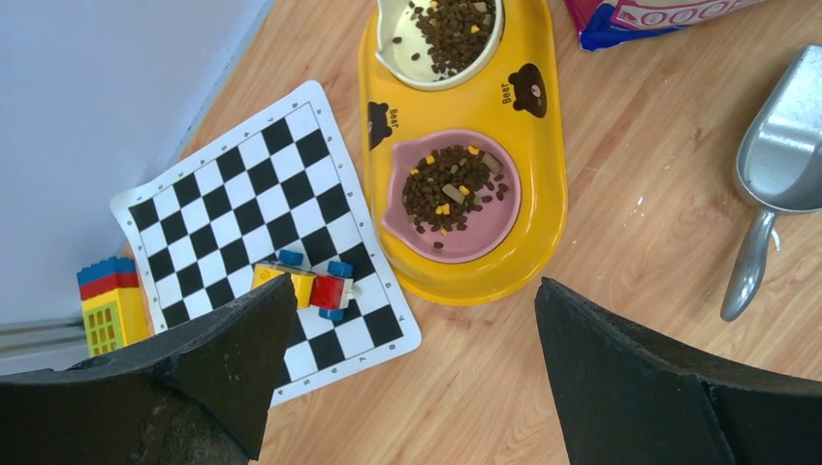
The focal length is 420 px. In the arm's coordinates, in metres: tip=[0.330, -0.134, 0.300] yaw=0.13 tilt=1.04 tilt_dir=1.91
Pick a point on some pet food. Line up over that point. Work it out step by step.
Pet food: pixel (450, 190)
Going straight down, the gripper lands at: (508, 285)
Error right in the picture ≈ -0.050 m
Error up in the picture ≈ 0.092 m
Picture right, in the arm's axes = (cos(yaw), sin(yaw)) = (cos(0.13), sin(0.13)) = (0.992, 0.130)
Picture up, in the arm's axes = (-sin(yaw), cos(yaw)) = (-0.130, 0.992)
Move = error right × picture right + error up × picture up = -0.050 × (0.992, 0.130) + 0.092 × (-0.130, 0.992) = (-0.062, 0.085) m
Goal = tip + move = (0.330, -0.134) + (-0.062, 0.085) = (0.268, -0.049) m
Distance to move = √((-0.062)² + 0.085²) = 0.105 m
Lined up before the move (within 0.02 m)? 0.105 ≥ 0.02, so no
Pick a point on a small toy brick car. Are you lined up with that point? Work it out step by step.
Small toy brick car: pixel (305, 286)
Going straight down, the gripper lands at: (508, 285)
Error right in the picture ≈ -0.183 m
Error up in the picture ≈ -0.002 m
Picture right, in the arm's axes = (cos(yaw), sin(yaw)) = (cos(0.13), sin(0.13)) = (0.992, 0.130)
Picture up, in the arm's axes = (-sin(yaw), cos(yaw)) = (-0.130, 0.992)
Move = error right × picture right + error up × picture up = -0.183 × (0.992, 0.130) + (-0.002) × (-0.130, 0.992) = (-0.181, -0.026) m
Goal = tip + move = (0.330, -0.134) + (-0.181, -0.026) = (0.149, -0.160) m
Distance to move = √((-0.181)² + (-0.026)²) = 0.183 m
Lined up (within 0.02 m)? 0.183 ≥ 0.02, so no
